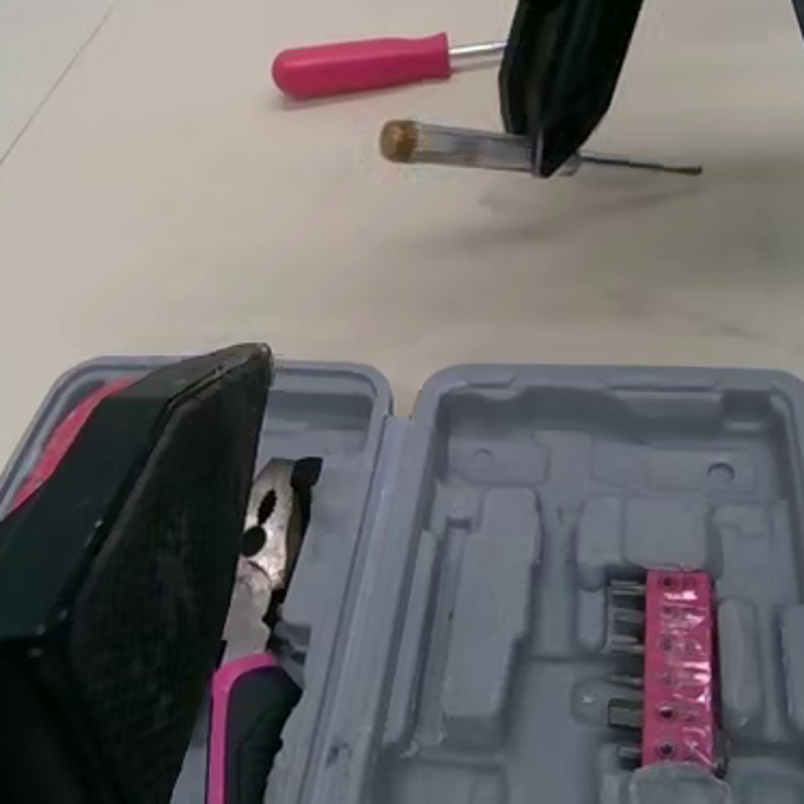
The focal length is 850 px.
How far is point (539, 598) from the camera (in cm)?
21.7
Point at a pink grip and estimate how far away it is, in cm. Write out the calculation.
Pixel: (307, 72)
Endpoints: (272, 77), (448, 55)
Size in pixels = sqrt((448 - 272)^2 + (77 - 55)^2) = 177 px
True size: about 8.3 cm
Distance from the camera = focal length * true size / size in pixels = 850 * 8.3 / 177 = 39.9 cm
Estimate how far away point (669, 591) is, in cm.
21.0
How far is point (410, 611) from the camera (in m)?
0.21
